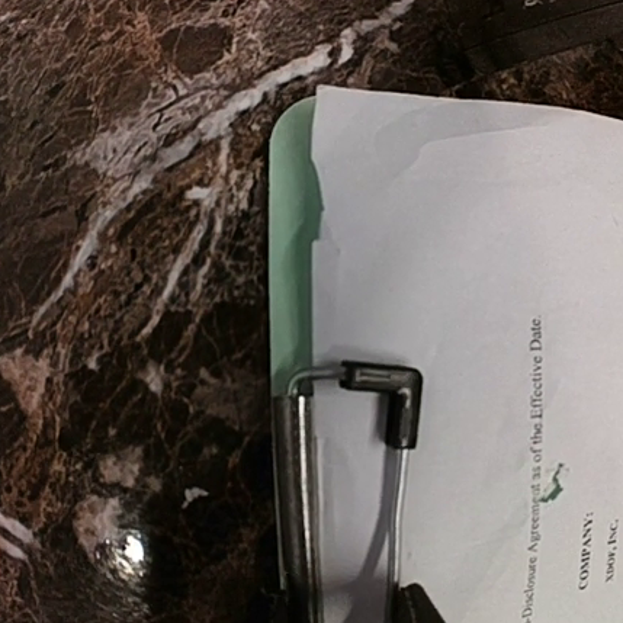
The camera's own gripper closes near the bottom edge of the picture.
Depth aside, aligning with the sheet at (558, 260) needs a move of 4.7 centimeters right and 6.3 centimeters up.
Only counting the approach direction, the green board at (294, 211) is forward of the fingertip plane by 4.0 centimeters.
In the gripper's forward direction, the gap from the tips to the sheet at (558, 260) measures 3.6 centimeters.
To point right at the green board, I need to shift 1.0 centimeters left and 7.1 centimeters up.
